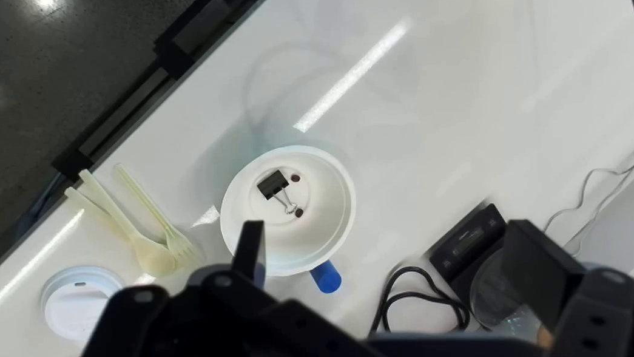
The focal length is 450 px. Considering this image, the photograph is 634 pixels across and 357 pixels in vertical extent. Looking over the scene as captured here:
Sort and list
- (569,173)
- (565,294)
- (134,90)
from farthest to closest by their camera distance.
(569,173) > (134,90) > (565,294)

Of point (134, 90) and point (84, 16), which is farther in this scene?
point (84, 16)

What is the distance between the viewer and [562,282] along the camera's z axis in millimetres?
128

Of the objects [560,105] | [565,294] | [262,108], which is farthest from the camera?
[560,105]

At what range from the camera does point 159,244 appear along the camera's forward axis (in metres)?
0.491

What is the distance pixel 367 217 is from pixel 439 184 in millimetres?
109

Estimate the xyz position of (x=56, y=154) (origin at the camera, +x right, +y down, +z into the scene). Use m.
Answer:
(-0.736, -0.068, 1.234)

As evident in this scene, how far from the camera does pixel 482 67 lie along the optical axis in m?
0.567

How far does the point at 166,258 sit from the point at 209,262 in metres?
0.054

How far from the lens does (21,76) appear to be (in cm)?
115.1

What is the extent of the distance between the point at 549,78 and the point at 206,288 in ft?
2.033

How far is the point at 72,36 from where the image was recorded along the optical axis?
115.6cm

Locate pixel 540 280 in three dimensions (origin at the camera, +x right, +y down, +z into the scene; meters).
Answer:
(0.068, 0.031, 0.138)

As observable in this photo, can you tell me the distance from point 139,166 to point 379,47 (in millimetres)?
298

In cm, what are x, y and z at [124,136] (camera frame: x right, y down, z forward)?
(-19.9, -4.4, 45.5)

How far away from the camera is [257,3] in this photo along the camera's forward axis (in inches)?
18.02

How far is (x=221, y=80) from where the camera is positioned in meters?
0.469

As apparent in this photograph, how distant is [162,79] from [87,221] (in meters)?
0.204

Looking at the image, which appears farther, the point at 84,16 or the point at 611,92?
the point at 84,16

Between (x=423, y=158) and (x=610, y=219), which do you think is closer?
(x=423, y=158)

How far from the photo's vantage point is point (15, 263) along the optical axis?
18.19 inches

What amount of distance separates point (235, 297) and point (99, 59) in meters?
1.273

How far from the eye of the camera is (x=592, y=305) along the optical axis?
0.100 meters
